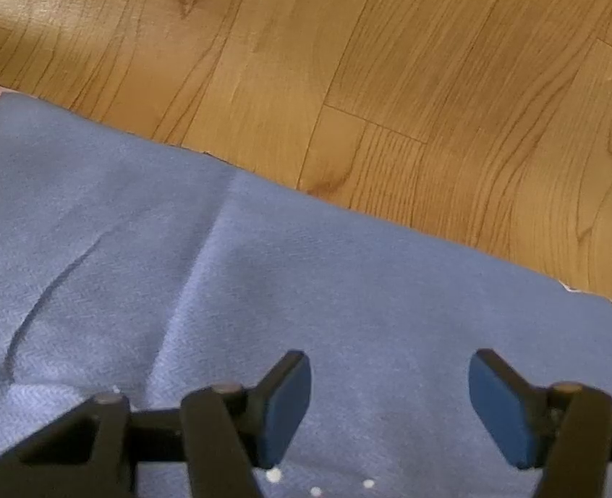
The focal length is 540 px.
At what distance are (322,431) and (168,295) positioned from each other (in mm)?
89

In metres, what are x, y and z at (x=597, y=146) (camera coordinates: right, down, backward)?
(0.251, -0.090, -0.412)

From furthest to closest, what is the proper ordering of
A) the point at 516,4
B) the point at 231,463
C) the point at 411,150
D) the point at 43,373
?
the point at 411,150
the point at 516,4
the point at 43,373
the point at 231,463

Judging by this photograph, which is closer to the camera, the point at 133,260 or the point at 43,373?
the point at 43,373

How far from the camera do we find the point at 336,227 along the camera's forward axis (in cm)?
33.4

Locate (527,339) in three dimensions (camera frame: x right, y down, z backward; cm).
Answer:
(13.2, 5.5, -30.2)

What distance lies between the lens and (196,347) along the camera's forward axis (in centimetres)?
21.0

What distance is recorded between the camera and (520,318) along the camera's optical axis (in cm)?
31.9

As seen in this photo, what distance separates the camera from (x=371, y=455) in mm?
190

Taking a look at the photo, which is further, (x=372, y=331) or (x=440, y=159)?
(x=440, y=159)

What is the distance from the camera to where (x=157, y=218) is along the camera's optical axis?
0.915 ft

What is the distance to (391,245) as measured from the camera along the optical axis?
1.116ft

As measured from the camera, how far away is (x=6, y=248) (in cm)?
21.3

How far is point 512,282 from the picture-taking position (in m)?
0.357

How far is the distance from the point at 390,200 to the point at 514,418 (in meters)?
0.308

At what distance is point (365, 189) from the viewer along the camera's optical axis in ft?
1.308

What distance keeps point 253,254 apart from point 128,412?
0.626 feet

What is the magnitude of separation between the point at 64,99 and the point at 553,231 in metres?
0.416

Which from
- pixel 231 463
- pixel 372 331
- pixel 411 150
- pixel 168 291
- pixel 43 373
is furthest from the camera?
pixel 411 150

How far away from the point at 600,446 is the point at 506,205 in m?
0.382

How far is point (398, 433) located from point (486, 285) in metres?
0.167

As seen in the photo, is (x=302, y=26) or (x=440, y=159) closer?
(x=302, y=26)

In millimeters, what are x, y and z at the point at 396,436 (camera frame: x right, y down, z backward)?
(34, 74, -203)
